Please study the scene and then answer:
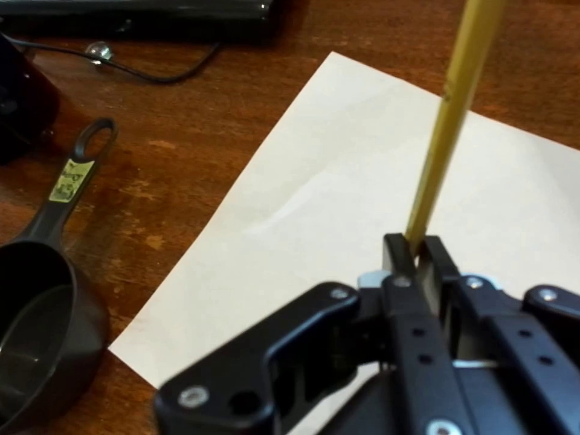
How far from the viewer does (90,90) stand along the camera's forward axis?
33.7 centimetres

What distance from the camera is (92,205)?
11.38 inches

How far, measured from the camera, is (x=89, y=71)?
13.68 inches

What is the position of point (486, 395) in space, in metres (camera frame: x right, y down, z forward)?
(0.039, 0.035, 0.084)

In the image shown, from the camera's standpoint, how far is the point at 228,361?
0.095 metres

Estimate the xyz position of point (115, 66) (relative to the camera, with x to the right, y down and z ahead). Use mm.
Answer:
(-124, -108, 332)

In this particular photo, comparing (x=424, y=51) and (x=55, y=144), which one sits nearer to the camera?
(x=424, y=51)

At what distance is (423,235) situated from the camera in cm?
15.0

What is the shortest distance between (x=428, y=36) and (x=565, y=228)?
0.152 metres

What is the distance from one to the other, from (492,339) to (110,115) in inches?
11.74

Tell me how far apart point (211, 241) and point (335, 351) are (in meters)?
0.150

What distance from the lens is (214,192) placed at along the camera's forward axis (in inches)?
10.67

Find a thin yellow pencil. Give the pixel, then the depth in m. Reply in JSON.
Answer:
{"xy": [451, 109], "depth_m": 0.104}

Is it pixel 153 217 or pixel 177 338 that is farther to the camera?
pixel 153 217

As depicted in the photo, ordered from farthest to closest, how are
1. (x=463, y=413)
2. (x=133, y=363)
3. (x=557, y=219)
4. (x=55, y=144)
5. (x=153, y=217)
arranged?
1. (x=55, y=144)
2. (x=153, y=217)
3. (x=133, y=363)
4. (x=557, y=219)
5. (x=463, y=413)

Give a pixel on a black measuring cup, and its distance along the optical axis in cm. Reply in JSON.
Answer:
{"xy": [79, 313], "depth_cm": 21.6}

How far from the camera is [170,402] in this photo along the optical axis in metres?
0.084

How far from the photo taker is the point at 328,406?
0.381 ft

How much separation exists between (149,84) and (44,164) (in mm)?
89
